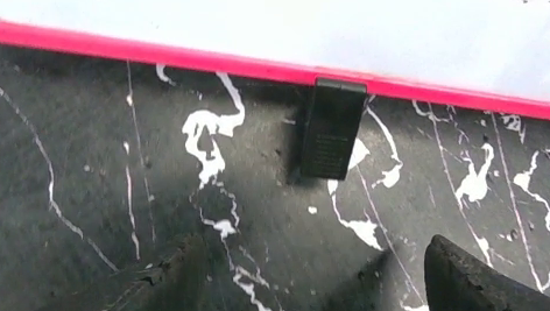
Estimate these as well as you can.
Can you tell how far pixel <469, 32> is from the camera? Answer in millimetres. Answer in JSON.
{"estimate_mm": 124}
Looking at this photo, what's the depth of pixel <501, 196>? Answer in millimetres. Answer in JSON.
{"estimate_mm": 166}
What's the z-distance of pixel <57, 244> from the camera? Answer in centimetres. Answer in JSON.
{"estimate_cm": 15.4}
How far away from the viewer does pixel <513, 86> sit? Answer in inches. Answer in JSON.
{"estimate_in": 5.3}
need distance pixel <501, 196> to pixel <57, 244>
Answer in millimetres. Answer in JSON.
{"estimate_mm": 143}
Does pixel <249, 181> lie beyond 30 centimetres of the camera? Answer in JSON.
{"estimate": false}
